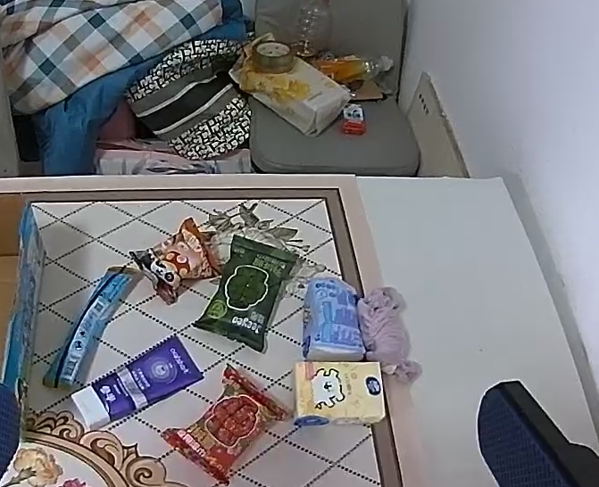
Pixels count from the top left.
What depth would a depth sensor at the camera report for the spot at (434, 170) (m)? about 1.22 metres
Distance of the spot at (445, 273) from camera < 0.5 metres? Reply YES or NO. NO
Say the depth of the spot at (250, 107). Report lengths in m. about 1.29 metres
Do you think the spot at (309, 281) or the spot at (124, 149) is closer to the camera? the spot at (309, 281)
Determine whether the spot at (93, 105) is positioned at a distance of less than 2 metres from the camera. Reply YES or NO. YES
distance camera the spot at (360, 83)
Report lengths in m. about 1.38 metres
